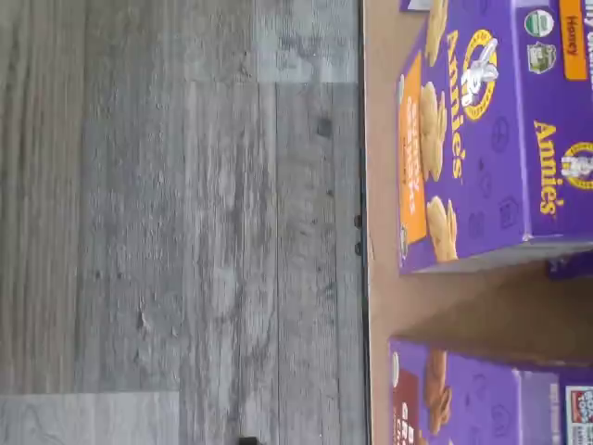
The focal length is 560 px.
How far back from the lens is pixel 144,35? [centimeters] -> 46.5
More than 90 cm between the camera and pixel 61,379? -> No
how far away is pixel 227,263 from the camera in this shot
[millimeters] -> 445
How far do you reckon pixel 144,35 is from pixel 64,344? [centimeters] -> 25.6
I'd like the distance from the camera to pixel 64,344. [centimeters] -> 43.6
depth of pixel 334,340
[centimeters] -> 44.0
